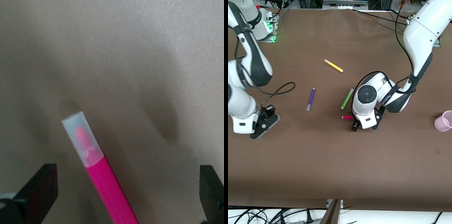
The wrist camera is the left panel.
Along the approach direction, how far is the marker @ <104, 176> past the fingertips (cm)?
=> 0.6 centimeters
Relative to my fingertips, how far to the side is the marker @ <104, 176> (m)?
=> 0.018 meters left
